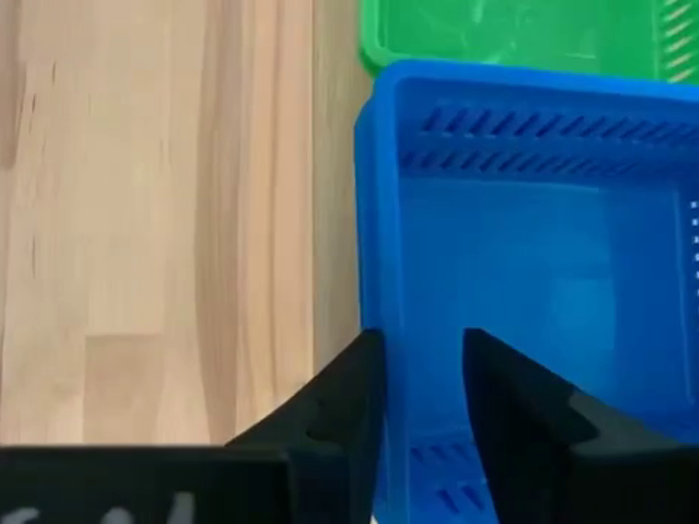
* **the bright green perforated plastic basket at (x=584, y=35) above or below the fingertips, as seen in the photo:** above
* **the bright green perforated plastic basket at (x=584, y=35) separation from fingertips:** 0.38 meters
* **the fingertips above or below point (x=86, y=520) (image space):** above
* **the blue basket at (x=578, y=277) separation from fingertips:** 0.10 meters
